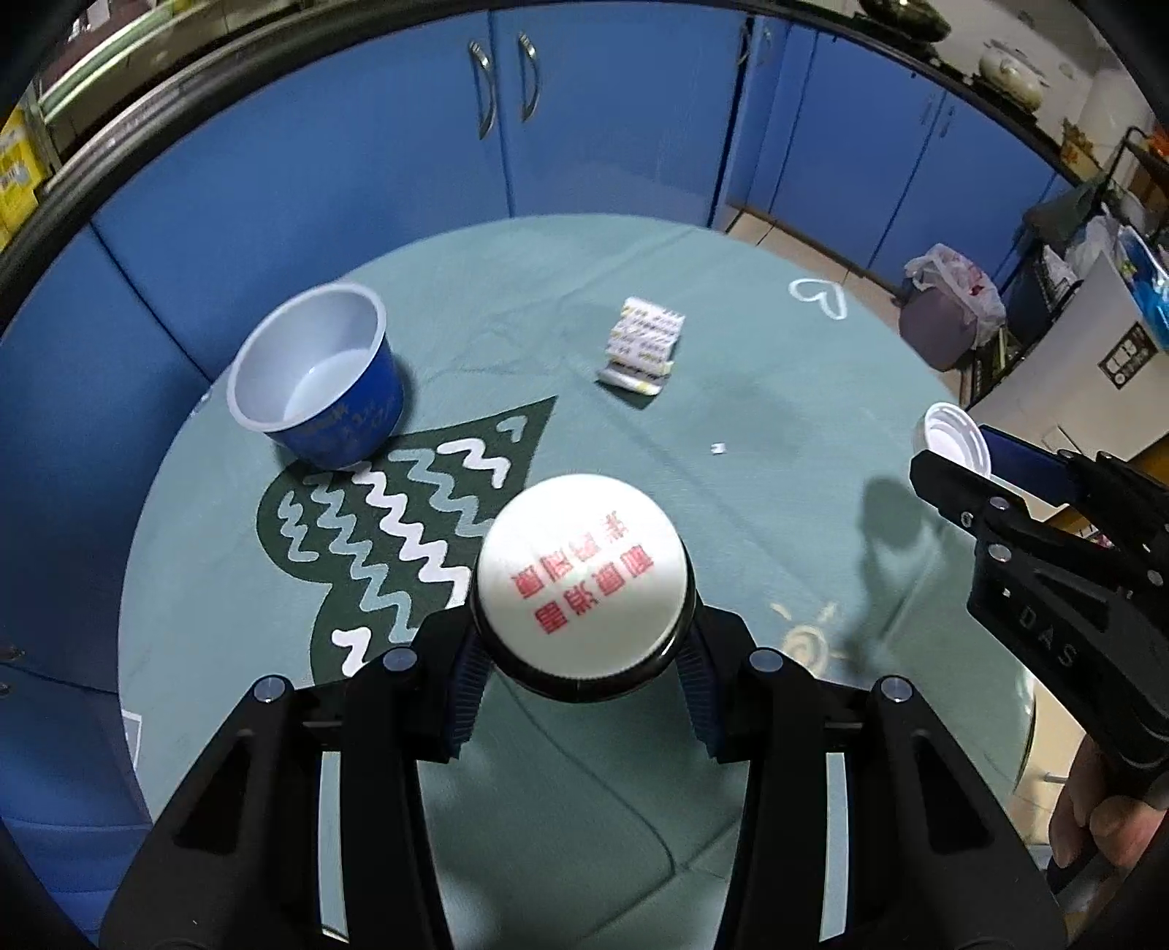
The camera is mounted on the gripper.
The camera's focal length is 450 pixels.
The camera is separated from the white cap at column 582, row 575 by eight centimetres.
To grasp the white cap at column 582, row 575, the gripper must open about four centimetres.
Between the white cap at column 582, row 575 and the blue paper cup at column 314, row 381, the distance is twenty-one centimetres.
